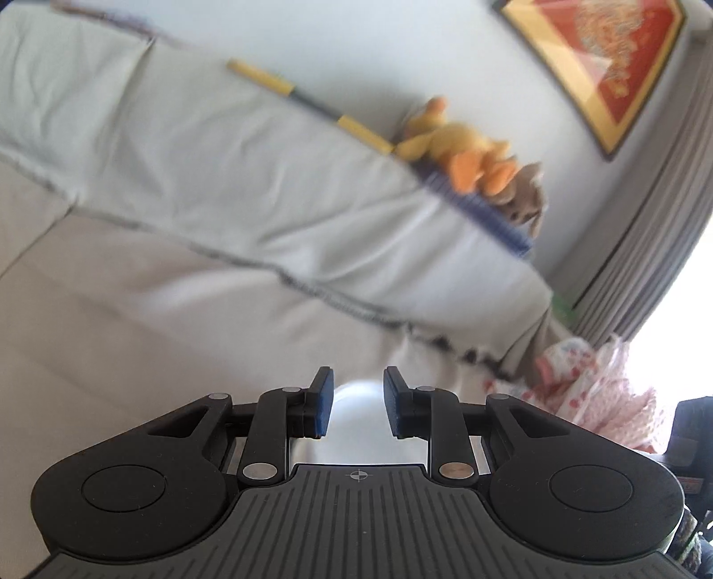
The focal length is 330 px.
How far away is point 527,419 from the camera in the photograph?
0.08m

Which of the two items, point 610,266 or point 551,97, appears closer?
point 551,97

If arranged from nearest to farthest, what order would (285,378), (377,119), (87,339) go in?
(87,339) → (285,378) → (377,119)

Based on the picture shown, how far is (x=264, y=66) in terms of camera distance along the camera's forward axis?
581 millimetres

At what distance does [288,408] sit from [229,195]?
0.47 metres

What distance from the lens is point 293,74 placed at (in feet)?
1.99

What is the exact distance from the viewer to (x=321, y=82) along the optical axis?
632 mm

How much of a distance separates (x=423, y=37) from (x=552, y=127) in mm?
479

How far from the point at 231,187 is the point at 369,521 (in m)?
0.52

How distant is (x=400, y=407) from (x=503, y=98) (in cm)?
91.3

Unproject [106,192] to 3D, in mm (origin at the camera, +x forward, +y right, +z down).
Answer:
(400, -401, -163)

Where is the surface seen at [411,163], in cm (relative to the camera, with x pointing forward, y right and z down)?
(58.5, 9.9, -24.4)

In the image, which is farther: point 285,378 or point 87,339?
point 285,378

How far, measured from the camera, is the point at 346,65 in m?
0.62

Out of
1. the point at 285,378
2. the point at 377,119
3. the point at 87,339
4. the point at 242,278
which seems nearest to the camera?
the point at 87,339

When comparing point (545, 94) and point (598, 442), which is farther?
point (545, 94)

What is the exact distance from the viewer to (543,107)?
0.74 metres

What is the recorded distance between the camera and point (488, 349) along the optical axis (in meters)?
0.77

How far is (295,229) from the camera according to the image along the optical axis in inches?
21.39

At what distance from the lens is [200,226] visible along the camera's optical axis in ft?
1.58

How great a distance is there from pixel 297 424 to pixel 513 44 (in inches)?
38.30

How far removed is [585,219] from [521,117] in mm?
516

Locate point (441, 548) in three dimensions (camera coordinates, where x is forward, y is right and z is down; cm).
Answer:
(4.2, 1.3, 4.1)
